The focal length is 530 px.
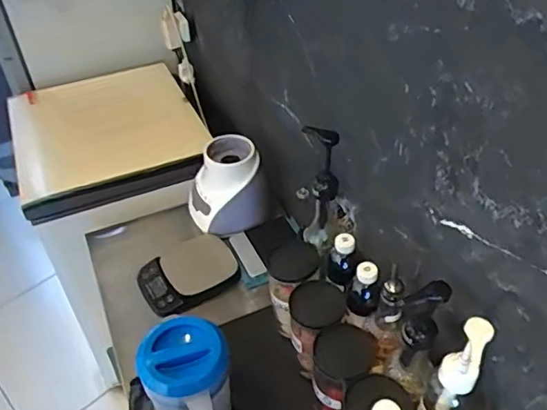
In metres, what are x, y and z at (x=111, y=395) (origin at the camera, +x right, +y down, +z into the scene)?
(-0.519, 0.612, 1.689)

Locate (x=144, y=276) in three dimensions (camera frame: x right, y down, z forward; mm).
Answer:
(-269, 148, 1094)

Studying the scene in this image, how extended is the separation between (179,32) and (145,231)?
0.666m

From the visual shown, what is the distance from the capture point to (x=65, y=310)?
2258mm

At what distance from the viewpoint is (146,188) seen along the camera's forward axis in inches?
50.58

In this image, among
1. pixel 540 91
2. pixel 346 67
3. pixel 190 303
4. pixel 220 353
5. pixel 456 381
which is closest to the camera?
pixel 540 91

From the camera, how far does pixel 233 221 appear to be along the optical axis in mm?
1191

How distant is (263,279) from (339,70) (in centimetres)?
48.2

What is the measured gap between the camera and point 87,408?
5.512 feet

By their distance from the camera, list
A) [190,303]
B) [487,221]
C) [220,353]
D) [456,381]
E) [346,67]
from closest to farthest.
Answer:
1. [487,221]
2. [456,381]
3. [220,353]
4. [190,303]
5. [346,67]

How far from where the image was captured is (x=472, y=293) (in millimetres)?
675

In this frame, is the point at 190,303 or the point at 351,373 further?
the point at 190,303

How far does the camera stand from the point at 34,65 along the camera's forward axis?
184.8 cm

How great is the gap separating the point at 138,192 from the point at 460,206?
866mm

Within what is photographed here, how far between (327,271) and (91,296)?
86.0cm

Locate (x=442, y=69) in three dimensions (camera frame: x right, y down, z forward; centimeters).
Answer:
(18.8, -15.1, 58.7)

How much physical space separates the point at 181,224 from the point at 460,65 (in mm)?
856

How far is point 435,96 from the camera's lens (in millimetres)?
604

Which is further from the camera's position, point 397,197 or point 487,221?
point 397,197

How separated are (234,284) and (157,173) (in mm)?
356

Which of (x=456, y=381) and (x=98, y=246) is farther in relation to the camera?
(x=98, y=246)

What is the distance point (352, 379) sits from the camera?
768 mm

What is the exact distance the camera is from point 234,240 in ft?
3.922
